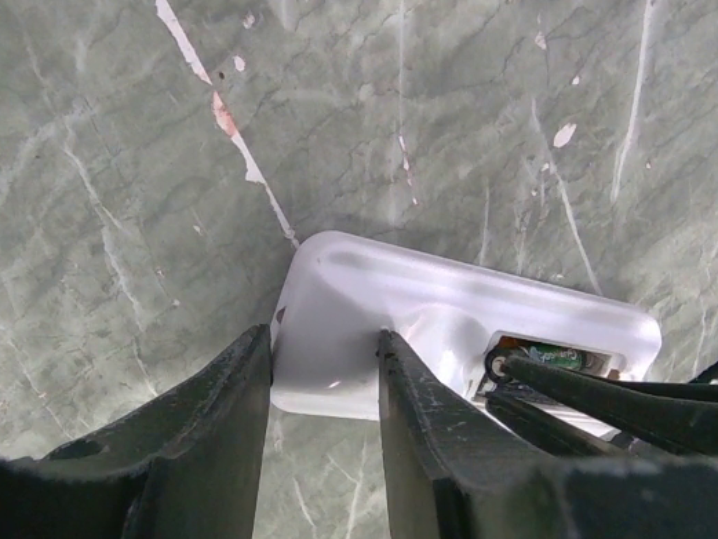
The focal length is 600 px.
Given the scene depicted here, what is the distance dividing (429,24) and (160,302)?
0.311 ft

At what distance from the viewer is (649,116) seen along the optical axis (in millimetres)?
184

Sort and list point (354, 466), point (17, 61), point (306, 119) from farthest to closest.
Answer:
point (354, 466) > point (306, 119) > point (17, 61)

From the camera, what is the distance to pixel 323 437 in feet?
0.60

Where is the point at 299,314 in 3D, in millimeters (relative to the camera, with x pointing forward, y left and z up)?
(147, 15, -11)

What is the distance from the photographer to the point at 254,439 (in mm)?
115

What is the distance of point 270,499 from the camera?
0.603 ft

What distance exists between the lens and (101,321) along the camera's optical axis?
0.14m

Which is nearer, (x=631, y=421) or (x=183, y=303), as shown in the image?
(x=631, y=421)

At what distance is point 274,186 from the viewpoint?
14.6 cm

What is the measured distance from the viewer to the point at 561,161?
0.583ft

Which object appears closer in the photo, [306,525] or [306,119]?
[306,119]

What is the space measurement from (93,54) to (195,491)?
92mm

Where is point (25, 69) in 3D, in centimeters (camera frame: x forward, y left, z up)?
(11.6, 6.6, 4.0)

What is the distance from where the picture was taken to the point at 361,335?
0.15 meters

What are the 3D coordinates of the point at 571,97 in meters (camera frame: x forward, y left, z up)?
(0.170, -0.060, 0.049)

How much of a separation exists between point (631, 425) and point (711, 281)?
0.13m

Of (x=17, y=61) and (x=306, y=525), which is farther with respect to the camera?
(x=306, y=525)

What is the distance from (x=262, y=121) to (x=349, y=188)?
0.03 meters

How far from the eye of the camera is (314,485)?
188mm

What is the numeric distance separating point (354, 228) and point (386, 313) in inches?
0.97

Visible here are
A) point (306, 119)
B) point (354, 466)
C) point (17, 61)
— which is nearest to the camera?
point (17, 61)

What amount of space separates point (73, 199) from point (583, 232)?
0.15 metres
